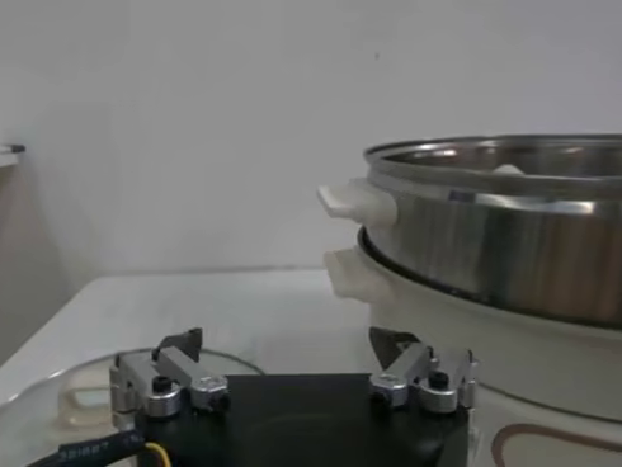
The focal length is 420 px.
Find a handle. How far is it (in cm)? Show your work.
Position in the image: (356, 202)
Edges: (321, 203), (395, 203)
Size in pixels = 395 - 321 = 74 px
True size ≈ 5.0 cm
Distance = focal length · true size / size in pixels = 420 · 5.0 / 74 = 28.4 cm
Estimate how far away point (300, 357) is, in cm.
44.7
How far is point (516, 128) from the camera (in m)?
0.612
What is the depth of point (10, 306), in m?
0.724
